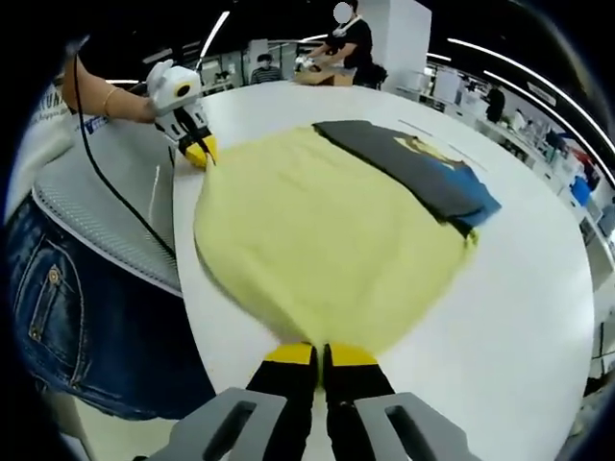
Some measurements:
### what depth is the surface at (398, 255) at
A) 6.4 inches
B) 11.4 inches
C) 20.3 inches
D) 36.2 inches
A

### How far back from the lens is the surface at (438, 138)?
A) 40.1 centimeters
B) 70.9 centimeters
A

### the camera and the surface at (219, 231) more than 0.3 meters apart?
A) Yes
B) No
B

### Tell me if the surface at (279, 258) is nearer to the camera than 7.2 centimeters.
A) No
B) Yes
A

